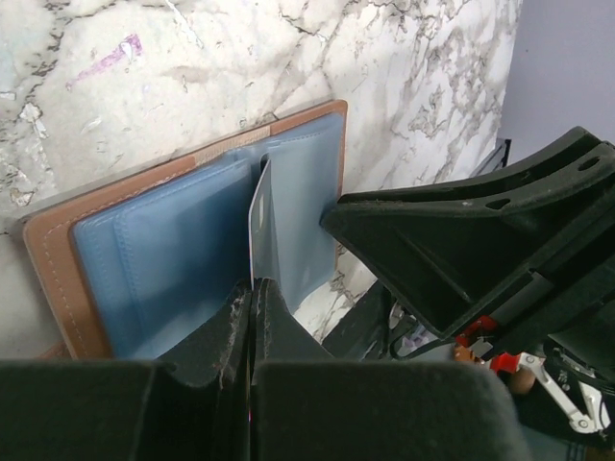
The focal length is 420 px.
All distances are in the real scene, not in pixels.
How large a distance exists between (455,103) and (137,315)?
35.6 centimetres

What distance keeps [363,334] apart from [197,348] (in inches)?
10.94

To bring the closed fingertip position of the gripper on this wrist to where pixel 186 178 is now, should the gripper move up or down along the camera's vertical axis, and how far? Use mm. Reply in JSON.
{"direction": "up", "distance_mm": 38}

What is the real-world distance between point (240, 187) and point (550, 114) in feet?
1.89

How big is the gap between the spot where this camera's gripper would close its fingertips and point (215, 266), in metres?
0.02

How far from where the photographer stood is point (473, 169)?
52.6cm

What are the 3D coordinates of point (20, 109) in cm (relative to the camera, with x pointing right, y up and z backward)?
(-6.9, 2.9, -9.6)

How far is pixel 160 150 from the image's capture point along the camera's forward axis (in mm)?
133

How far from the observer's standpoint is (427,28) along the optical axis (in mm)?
293

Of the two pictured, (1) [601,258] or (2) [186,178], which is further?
(1) [601,258]

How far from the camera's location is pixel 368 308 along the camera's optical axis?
1.112 feet

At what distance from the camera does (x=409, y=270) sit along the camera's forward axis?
8.02 inches

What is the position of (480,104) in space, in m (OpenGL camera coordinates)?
(0.191, 0.140, -0.476)

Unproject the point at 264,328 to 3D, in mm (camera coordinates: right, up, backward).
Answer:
(-10, -23, -95)

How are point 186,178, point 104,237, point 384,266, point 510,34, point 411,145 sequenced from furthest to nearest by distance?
1. point 510,34
2. point 411,145
3. point 384,266
4. point 186,178
5. point 104,237

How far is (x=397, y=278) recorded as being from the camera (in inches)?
8.17

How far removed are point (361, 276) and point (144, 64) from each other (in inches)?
8.84

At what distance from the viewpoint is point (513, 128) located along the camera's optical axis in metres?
0.62

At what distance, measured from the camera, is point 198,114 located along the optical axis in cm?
14.3

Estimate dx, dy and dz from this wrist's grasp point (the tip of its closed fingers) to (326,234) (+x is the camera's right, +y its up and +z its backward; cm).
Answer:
(2.8, 1.8, -7.7)

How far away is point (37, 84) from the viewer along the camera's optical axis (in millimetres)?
98

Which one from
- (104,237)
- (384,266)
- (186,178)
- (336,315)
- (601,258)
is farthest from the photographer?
(336,315)

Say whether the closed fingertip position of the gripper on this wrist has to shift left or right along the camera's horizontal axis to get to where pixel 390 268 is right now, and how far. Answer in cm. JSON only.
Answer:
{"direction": "right", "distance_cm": 5.8}

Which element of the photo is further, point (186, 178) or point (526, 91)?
point (526, 91)

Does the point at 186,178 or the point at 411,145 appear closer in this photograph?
the point at 186,178

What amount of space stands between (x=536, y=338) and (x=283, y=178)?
12.6cm

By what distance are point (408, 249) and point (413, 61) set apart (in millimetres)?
152
